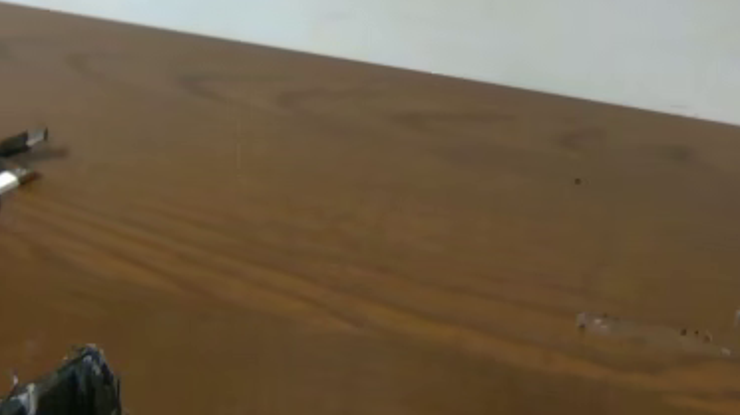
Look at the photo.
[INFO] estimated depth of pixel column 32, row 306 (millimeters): 342
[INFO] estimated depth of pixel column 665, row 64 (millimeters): 547
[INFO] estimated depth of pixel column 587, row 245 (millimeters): 408
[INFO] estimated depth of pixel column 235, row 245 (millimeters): 391
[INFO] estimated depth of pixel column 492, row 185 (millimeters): 459
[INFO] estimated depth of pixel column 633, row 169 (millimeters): 489
